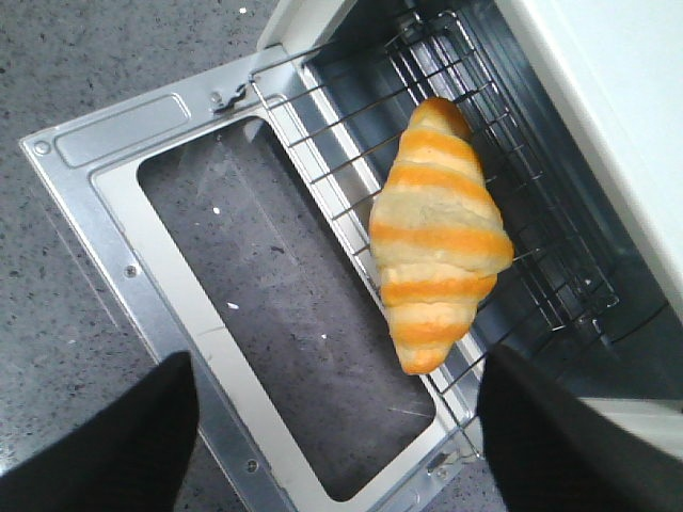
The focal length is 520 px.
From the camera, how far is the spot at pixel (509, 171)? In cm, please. 40.6
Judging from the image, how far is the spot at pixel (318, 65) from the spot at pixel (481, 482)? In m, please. 0.310
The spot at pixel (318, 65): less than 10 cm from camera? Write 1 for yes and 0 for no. 0
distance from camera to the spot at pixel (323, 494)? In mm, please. 287
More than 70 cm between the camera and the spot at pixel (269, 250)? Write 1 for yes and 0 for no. 0
